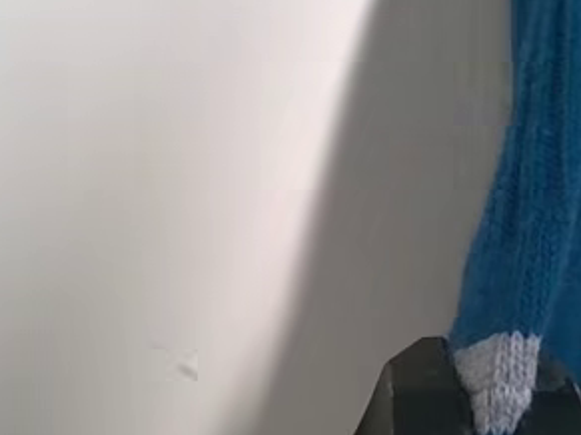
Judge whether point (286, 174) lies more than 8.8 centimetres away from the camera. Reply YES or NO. YES
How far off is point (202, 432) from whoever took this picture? ~9.8 centimetres
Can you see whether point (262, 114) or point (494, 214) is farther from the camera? point (262, 114)
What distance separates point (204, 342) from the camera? ~10.3 centimetres
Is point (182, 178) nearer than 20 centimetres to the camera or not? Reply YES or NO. YES
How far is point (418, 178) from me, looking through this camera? ~11.9 centimetres
